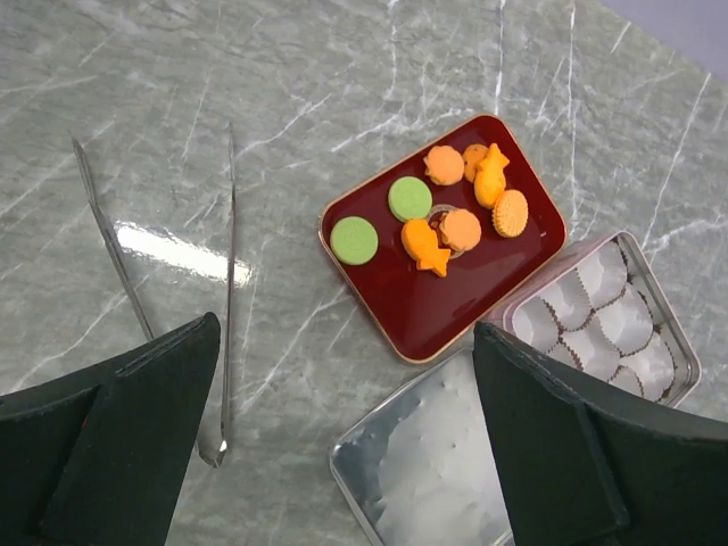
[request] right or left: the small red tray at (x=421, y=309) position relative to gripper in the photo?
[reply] right
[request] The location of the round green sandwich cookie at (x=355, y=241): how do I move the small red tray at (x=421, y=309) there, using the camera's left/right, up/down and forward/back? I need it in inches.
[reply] left 2.5 inches / up 2.5 inches / back 0.8 inches
